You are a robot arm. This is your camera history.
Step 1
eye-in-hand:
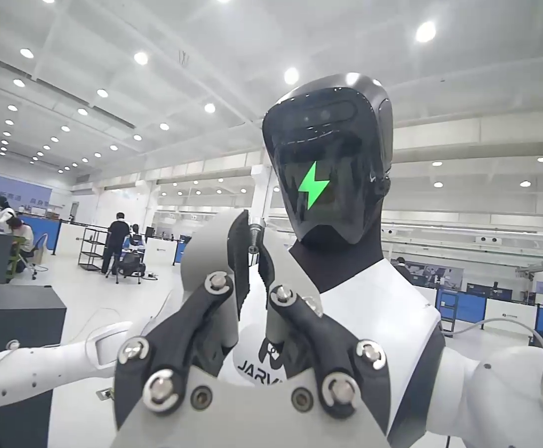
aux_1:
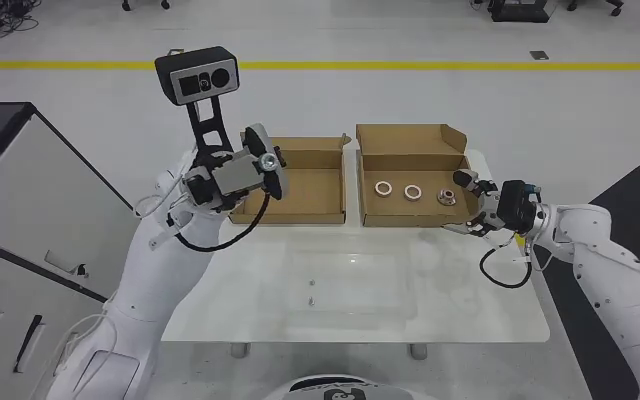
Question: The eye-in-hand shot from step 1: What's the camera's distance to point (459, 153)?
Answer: 5.18 m.

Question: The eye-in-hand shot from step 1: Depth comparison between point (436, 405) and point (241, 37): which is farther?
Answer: Point (241, 37).

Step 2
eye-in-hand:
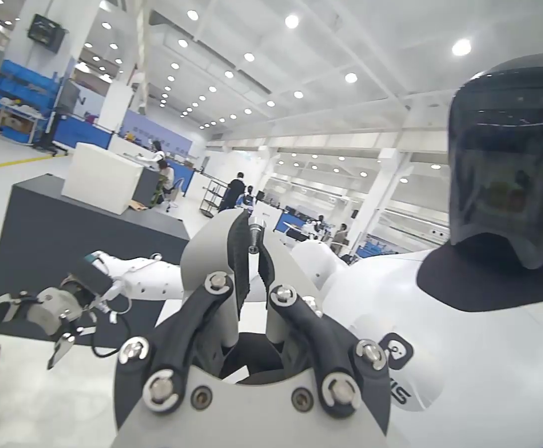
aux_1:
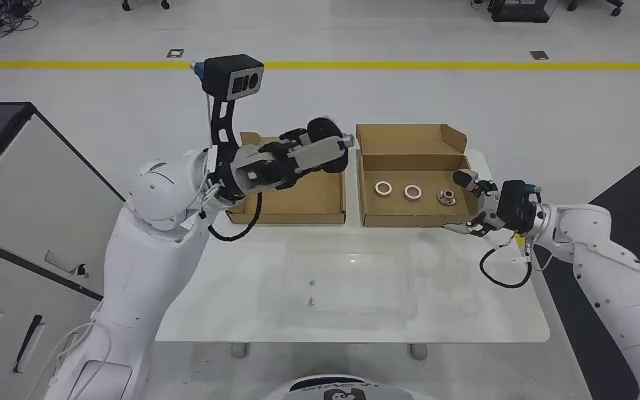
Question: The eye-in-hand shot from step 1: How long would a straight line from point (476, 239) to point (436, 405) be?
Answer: 8.58 m.

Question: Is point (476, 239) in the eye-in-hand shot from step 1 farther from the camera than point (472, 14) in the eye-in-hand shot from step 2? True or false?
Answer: True.

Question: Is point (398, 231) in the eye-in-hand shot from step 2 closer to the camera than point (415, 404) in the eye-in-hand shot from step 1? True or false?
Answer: False.

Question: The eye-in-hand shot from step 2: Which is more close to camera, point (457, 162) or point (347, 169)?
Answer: Point (457, 162).

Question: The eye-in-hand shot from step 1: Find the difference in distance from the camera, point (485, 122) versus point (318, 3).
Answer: 1.28 m.

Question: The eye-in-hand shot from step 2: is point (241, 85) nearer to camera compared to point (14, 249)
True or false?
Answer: False.

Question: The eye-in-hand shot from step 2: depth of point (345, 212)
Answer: 7.28 m.

